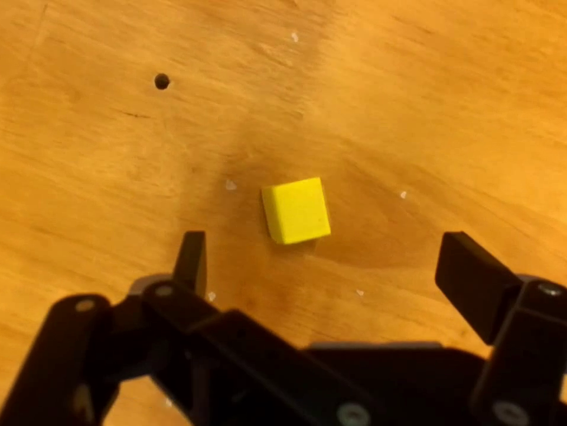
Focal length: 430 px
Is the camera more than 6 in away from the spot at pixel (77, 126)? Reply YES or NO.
YES
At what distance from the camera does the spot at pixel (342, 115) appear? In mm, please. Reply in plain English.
Relative to the camera, the spot at pixel (342, 115) sits at a depth of 304 mm.
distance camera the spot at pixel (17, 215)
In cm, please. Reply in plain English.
From the lens, the spot at pixel (17, 215) is about 28.3 cm away.
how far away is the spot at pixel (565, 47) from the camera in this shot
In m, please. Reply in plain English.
From the lens, the spot at pixel (565, 47) is about 0.311 m away.
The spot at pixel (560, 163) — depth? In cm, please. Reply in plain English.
The spot at pixel (560, 163) sits 31.9 cm from the camera.
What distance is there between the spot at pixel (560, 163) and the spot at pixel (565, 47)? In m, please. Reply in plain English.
The segment joining the spot at pixel (560, 163) and the spot at pixel (565, 47) has a length of 0.078 m.
